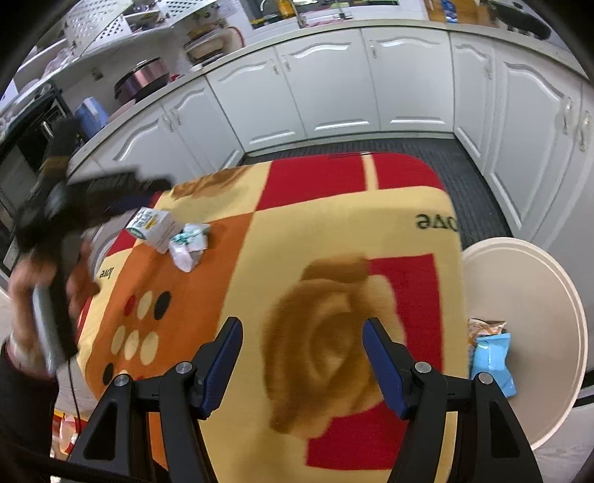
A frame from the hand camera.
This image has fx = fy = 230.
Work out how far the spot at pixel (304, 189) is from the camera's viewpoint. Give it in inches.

9.9

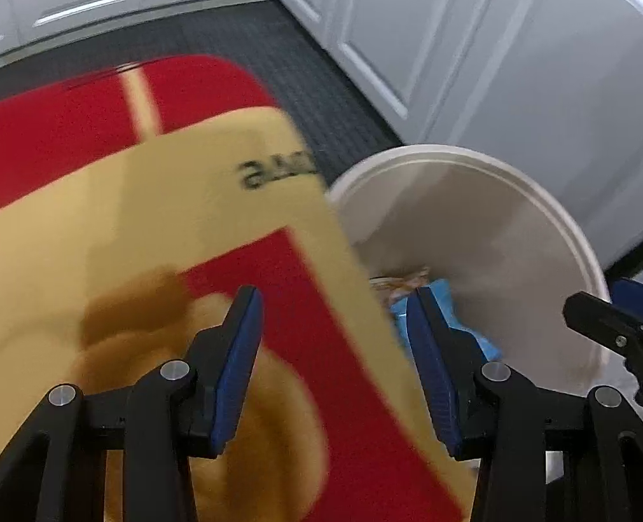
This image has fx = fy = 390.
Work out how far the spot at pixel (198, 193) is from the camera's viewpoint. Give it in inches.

7.4

